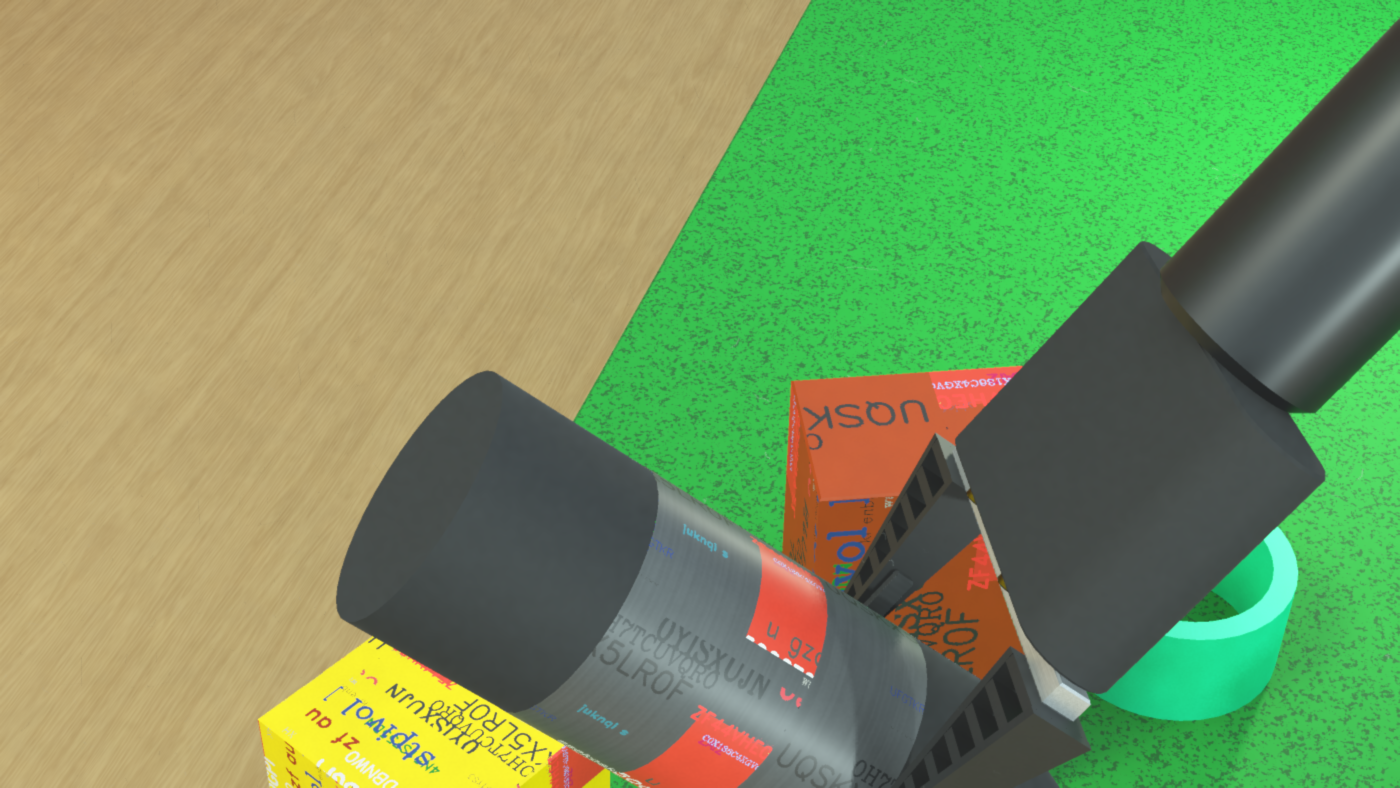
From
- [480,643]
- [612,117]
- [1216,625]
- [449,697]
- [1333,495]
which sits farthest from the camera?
[612,117]

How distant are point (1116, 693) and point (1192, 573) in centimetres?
48.7

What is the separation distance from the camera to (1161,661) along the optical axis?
868 millimetres

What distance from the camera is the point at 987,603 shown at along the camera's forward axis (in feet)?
2.575

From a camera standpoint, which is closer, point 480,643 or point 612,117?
point 480,643

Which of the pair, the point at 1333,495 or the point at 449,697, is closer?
the point at 449,697

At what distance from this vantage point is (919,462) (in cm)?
51.5

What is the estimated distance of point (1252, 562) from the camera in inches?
36.03

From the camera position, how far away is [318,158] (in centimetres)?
247.6

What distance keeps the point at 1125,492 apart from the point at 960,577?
0.350 m

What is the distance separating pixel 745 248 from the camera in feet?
3.728

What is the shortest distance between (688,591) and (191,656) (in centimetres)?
151.6

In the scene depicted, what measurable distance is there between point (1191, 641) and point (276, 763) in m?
0.395

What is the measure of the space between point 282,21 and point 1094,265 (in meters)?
1.786

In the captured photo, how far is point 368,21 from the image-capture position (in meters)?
2.712

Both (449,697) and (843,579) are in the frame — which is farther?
(843,579)

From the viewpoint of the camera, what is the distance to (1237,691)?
0.885 m

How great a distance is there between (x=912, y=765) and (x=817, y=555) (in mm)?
308

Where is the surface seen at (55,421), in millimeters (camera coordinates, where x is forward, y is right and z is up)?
(2118, -632, -27)

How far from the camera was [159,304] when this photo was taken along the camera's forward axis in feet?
7.424

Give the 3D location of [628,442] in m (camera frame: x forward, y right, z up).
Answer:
(1.017, -0.034, -0.023)

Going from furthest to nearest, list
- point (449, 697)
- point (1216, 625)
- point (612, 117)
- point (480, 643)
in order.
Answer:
point (612, 117) > point (1216, 625) > point (449, 697) > point (480, 643)

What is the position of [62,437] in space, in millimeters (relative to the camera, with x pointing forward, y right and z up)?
(2100, -620, -42)
